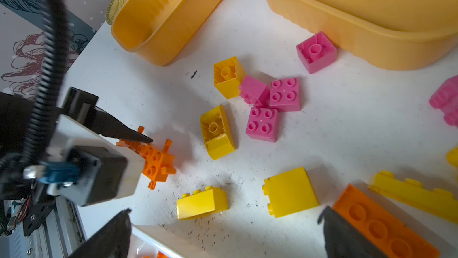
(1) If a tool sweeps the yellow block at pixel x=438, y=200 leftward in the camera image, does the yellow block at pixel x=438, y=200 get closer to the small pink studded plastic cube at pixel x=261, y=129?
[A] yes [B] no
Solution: [A]
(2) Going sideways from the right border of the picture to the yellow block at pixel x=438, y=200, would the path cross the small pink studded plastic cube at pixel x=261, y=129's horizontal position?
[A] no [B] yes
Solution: [A]
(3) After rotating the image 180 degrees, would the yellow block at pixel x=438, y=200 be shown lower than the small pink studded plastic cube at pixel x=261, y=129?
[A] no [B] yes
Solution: [A]
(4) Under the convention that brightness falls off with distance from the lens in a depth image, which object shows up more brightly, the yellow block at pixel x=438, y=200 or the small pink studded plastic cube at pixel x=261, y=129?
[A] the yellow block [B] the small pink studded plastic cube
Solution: [A]
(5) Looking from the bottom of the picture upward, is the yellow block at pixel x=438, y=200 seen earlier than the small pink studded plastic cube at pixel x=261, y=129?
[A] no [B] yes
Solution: [B]
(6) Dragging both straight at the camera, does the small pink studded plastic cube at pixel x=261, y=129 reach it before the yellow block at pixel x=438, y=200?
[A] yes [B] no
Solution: [B]
